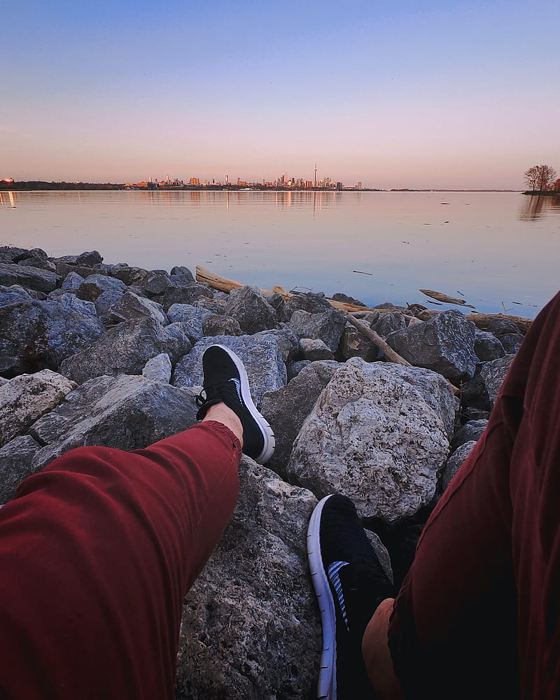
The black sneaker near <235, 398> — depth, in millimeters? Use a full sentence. The distance from the camera to the black sneaker near <235, 398> is 927 mm.
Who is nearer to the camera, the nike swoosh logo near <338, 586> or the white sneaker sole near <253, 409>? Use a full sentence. Between the nike swoosh logo near <338, 586> and the white sneaker sole near <253, 409>, the one that comes first in depth is the nike swoosh logo.
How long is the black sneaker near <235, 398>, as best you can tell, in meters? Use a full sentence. The span of the black sneaker near <235, 398> along its longest direction is 0.283 m.
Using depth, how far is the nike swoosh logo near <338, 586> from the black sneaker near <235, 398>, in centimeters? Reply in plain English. Straight-line distance, the nike swoosh logo near <338, 586> to the black sneaker near <235, 398>: 44.7 cm.
